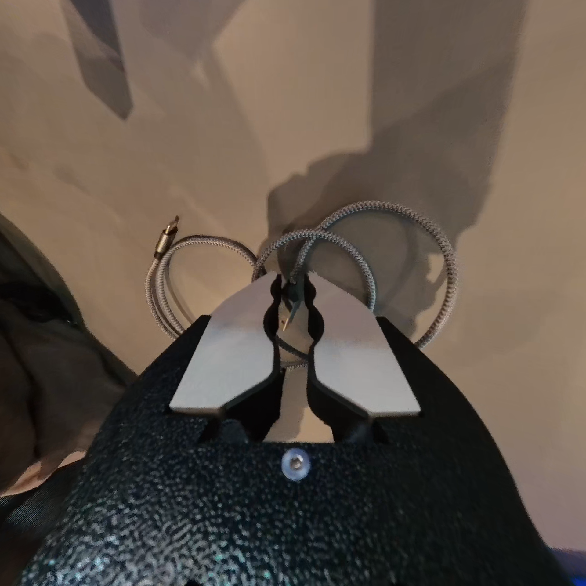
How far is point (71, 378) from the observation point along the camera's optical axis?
0.229 meters

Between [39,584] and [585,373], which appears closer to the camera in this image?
[39,584]

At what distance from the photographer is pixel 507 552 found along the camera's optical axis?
1.55 inches

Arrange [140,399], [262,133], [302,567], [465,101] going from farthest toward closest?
[262,133], [465,101], [140,399], [302,567]

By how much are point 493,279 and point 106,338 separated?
304mm

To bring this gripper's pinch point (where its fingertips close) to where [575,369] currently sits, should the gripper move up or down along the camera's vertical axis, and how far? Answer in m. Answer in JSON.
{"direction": "down", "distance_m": 0.049}

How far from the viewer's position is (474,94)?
9.4 cm

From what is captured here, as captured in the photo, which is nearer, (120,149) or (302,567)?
(302,567)

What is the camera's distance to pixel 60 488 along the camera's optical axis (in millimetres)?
303

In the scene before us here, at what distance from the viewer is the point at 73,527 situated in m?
0.044

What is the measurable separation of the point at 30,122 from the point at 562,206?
289 millimetres

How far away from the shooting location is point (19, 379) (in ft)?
0.659

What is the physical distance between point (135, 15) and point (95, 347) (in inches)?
10.09

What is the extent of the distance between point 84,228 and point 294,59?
0.180 metres

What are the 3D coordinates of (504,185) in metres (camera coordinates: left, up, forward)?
(-0.089, 0.045, 0.104)

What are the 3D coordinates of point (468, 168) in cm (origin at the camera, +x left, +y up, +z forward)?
(-7.5, 5.3, 10.5)

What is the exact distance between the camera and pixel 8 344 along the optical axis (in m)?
0.202

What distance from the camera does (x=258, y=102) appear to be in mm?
116

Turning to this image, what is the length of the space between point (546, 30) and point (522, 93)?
0.055 feet

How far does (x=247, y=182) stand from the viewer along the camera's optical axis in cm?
13.3

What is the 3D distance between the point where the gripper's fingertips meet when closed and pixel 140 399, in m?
0.096

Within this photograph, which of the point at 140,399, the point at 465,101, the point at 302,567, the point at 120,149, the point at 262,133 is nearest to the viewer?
the point at 302,567

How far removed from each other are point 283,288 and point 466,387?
12.8 centimetres

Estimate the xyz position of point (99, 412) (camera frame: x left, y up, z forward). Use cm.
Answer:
(20.7, -12.8, 26.3)

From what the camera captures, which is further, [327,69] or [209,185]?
[209,185]

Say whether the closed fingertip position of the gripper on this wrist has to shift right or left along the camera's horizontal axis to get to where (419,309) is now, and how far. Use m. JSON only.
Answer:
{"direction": "right", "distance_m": 0.070}

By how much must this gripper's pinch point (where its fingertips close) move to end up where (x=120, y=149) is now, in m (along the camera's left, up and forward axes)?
(0.102, 0.075, 0.001)
